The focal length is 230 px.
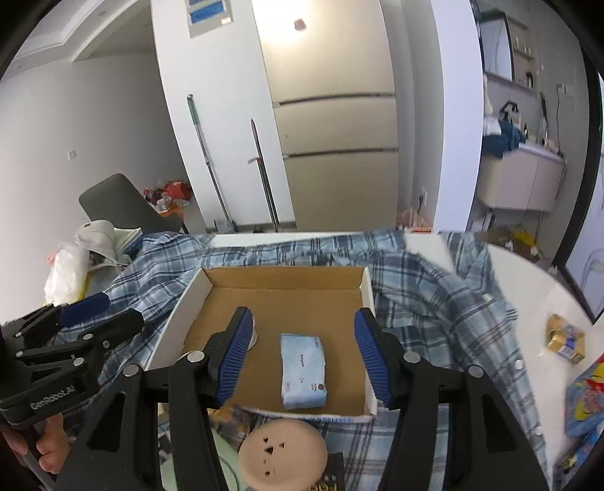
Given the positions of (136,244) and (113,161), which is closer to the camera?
(136,244)

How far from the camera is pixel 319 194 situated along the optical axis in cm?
108.0

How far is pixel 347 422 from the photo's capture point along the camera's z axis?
0.18 metres

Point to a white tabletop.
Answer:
[529,280]

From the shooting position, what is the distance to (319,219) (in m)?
1.16

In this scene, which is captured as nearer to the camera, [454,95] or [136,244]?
[136,244]

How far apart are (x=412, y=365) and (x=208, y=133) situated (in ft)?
5.76

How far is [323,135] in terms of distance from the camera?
2.945ft

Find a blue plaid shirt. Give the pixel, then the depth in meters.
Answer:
(434, 295), 0.251 meters

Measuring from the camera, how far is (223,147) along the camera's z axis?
147.3 centimetres

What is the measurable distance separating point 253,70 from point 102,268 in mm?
1398

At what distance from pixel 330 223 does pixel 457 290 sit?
3.172 feet

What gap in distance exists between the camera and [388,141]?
2.830 ft

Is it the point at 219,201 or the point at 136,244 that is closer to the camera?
the point at 136,244

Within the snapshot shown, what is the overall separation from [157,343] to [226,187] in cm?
162.6

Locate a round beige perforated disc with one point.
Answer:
(283, 453)

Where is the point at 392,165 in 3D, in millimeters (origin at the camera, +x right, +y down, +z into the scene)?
(403, -385, 923)

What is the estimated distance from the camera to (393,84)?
2.317 ft

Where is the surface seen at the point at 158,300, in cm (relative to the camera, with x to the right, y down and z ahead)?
(-23.1, 7.8, 32.1)

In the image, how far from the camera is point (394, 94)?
2.397ft
